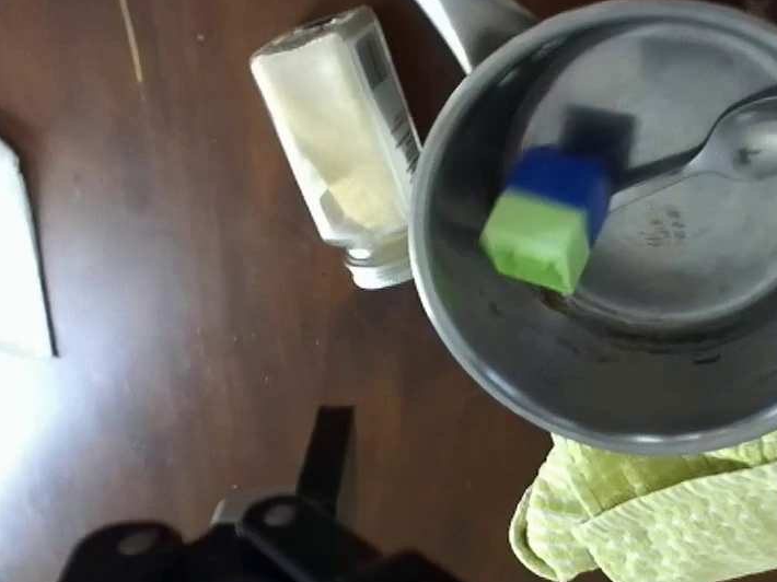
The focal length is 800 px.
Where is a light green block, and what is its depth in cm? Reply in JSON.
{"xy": [537, 240], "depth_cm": 28.5}
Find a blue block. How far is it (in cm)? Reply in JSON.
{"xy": [561, 182], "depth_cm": 29.0}
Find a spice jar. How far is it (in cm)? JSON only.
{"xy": [341, 138], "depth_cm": 31.5}
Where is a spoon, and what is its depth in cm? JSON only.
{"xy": [768, 138], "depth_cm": 25.8}
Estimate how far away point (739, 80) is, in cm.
26.6
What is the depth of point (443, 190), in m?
0.281
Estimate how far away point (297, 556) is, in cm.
10.5
